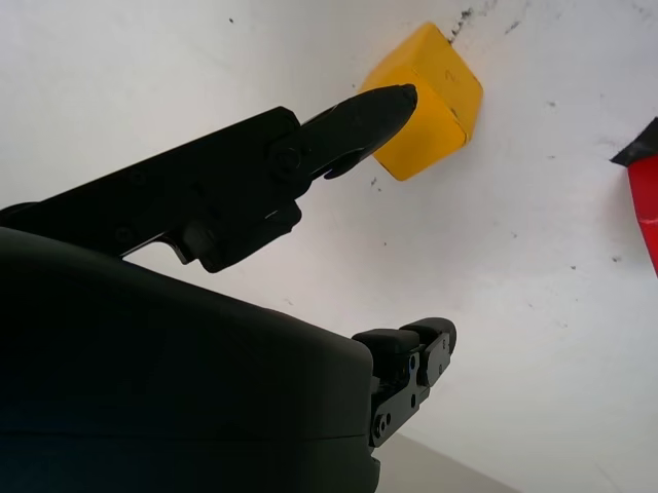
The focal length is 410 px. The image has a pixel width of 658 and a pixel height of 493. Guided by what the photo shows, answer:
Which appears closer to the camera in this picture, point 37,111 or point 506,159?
point 506,159

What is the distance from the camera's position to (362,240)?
1.135 feet

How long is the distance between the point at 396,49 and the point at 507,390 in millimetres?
383

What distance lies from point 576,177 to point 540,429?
0.376m

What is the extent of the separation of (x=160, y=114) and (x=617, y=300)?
37.5 centimetres

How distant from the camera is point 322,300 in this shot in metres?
0.444

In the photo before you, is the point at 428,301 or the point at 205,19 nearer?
the point at 205,19

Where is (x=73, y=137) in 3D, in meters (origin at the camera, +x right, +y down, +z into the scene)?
(-0.260, -0.108, 0.393)

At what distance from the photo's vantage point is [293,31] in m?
0.230

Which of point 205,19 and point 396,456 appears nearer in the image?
point 205,19

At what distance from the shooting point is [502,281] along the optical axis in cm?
31.9

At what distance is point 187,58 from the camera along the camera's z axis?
0.892 ft

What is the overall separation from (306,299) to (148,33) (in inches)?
11.42

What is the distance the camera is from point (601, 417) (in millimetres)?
411

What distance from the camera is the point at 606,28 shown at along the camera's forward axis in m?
0.176

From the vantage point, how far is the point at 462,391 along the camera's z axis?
0.484 metres

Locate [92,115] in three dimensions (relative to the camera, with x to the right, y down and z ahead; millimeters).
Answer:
(-220, -118, 358)

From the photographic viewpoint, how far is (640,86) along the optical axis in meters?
0.188

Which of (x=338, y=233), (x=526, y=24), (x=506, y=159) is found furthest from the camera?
(x=338, y=233)

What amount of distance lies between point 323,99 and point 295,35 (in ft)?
0.131

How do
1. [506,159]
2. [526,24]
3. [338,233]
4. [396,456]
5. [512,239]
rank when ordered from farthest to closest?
[396,456] → [338,233] → [512,239] → [506,159] → [526,24]

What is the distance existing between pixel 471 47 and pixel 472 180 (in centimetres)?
8.4

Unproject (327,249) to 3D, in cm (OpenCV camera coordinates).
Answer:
(-1.0, 0.1, 37.3)
